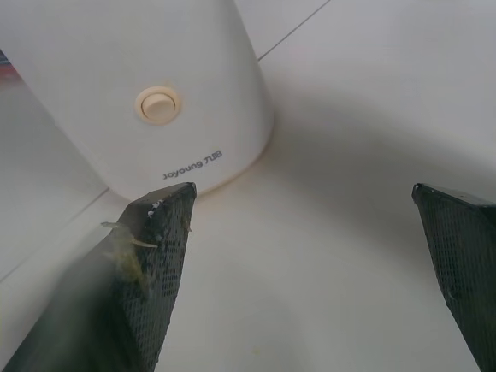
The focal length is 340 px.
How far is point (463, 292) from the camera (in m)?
0.08
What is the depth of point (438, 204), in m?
0.09
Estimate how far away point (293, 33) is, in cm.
34.0
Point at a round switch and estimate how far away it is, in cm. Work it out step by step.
Pixel: (158, 104)
Edges: (135, 106), (180, 106)
Apparent size = 180 - 135 = 45 px
Actual size: about 2.2 cm
Distance = focal length * actual size / apparent size = 340 * 2.2 / 45 = 16.6 cm
